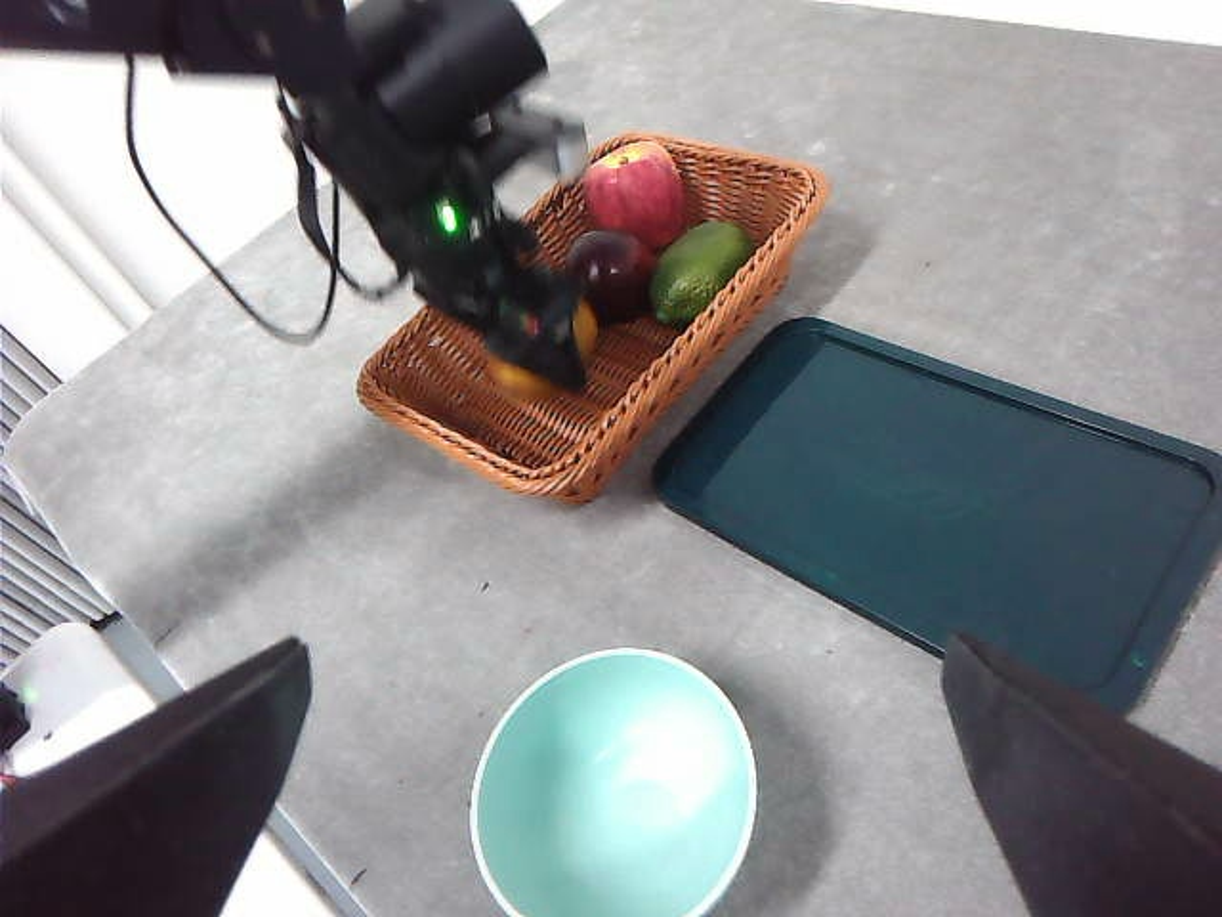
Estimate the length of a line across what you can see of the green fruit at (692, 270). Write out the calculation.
Real span ≈ 7.5 cm
Edge pixels: (654, 314), (734, 224)
Span in pixels = √((734 - 654)² + (314 - 224)²) = 120 px
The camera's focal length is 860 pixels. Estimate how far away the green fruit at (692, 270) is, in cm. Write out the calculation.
Depth = focal length · real span / span in pixels = 860 · 7.5 / 120 = 53.8 cm
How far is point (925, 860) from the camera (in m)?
0.355
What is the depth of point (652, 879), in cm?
37.0
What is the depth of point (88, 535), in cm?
60.9
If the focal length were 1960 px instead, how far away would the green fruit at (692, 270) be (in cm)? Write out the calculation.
Depth = focal length · real span / span in pixels = 1960 · 7.5 / 120 = 122.5 cm
